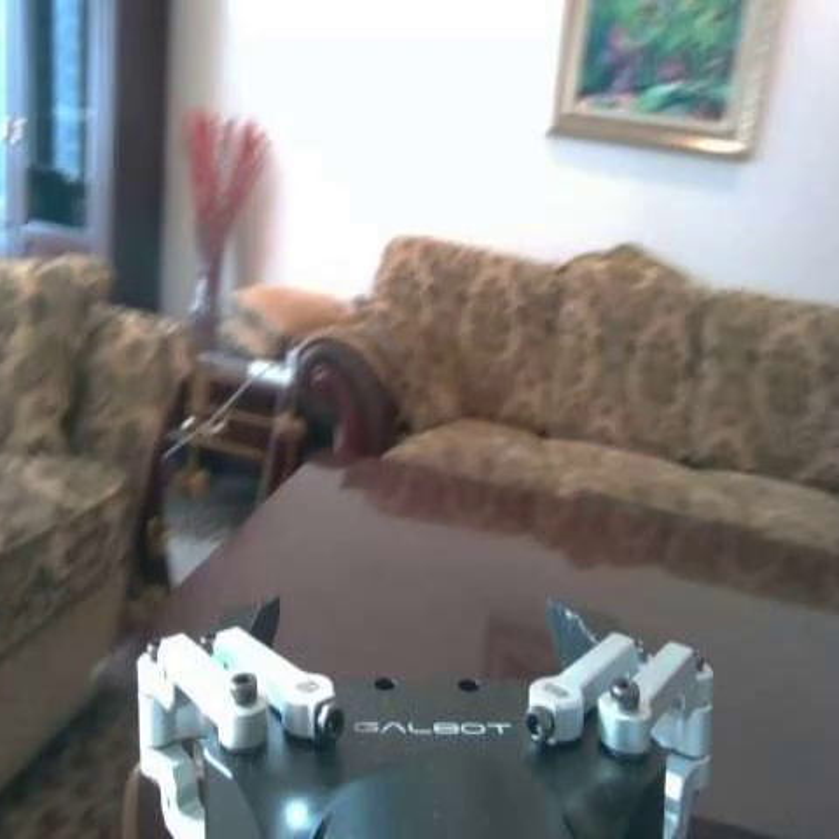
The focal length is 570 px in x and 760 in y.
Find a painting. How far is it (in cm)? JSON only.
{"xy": [670, 74], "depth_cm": 235.2}
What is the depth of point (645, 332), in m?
2.21
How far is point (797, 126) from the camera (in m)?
2.29
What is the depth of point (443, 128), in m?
2.56
